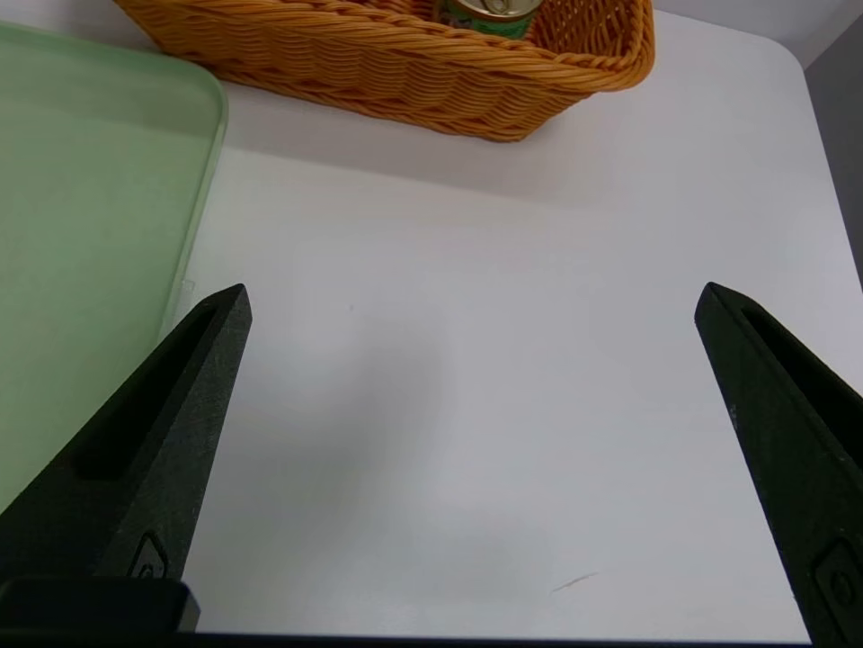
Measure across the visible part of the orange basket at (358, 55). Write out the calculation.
Actual size ≈ 23.6 cm
Opposite edges: (210, 70), (649, 70)
Apparent size = 649 - 210 = 439 px
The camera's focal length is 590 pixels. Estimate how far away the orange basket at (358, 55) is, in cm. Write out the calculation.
Distance = focal length · actual size / apparent size = 590 · 23.6 / 439 = 31.7 cm
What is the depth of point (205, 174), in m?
0.308
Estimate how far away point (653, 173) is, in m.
0.379
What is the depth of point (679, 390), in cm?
31.6
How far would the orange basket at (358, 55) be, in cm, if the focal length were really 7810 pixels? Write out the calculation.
Distance = focal length · actual size / apparent size = 7810 · 23.6 / 439 = 419.9 cm
